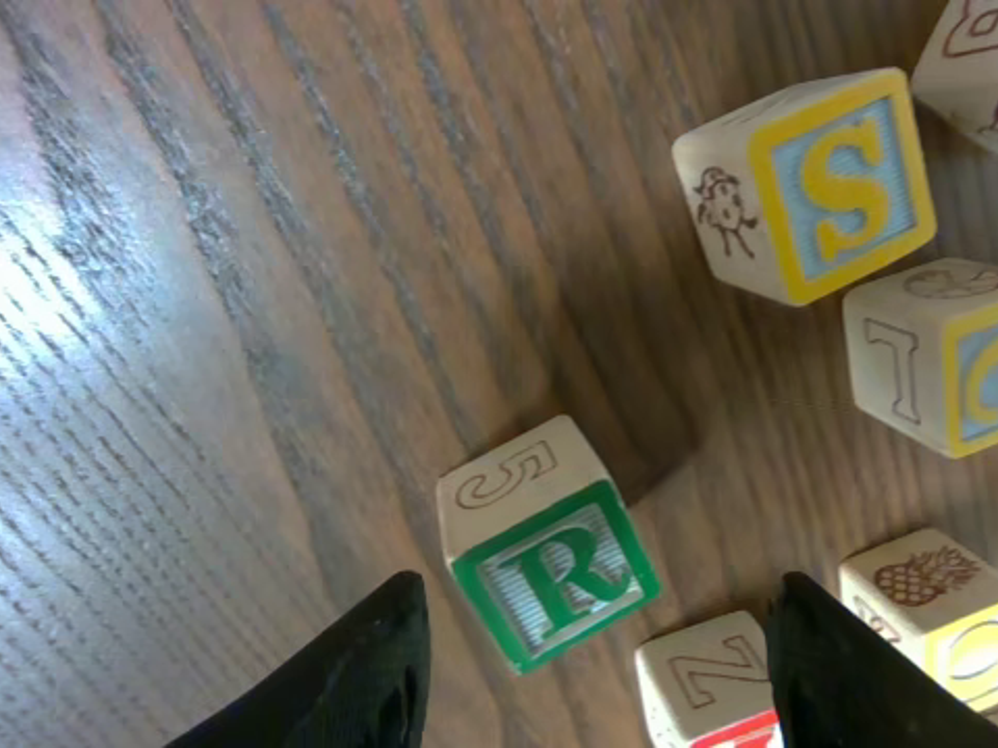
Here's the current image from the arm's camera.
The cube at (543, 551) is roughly 1.2 inches across.
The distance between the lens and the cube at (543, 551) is 4.4 inches.
